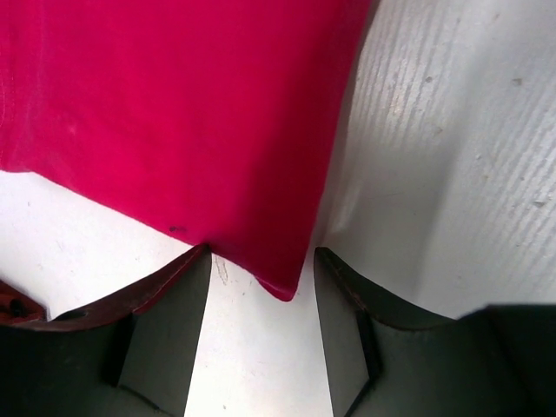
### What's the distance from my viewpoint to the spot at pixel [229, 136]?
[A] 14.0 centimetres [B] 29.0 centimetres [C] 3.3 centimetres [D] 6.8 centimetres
[A]

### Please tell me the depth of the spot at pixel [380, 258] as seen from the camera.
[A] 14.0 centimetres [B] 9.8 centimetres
[A]

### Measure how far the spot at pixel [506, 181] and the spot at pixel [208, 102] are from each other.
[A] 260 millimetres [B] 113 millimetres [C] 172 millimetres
[B]

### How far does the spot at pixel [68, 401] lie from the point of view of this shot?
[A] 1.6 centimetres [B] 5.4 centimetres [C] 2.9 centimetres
[B]

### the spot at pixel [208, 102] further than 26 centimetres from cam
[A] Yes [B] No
[B]

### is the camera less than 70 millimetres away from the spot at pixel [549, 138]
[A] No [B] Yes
[A]

